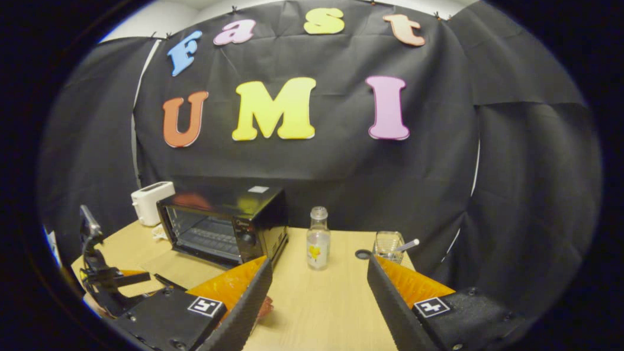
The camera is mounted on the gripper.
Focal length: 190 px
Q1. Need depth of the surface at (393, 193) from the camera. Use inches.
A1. The depth is 27.7 inches.

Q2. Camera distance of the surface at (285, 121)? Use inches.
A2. About 28.5 inches.

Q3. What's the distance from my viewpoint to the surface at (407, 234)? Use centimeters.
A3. It's 71.7 centimeters away.

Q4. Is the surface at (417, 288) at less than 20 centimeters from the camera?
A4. yes

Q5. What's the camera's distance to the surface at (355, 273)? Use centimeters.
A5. It's roughly 44.2 centimeters from the lens.

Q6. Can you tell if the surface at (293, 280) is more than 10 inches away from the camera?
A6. yes

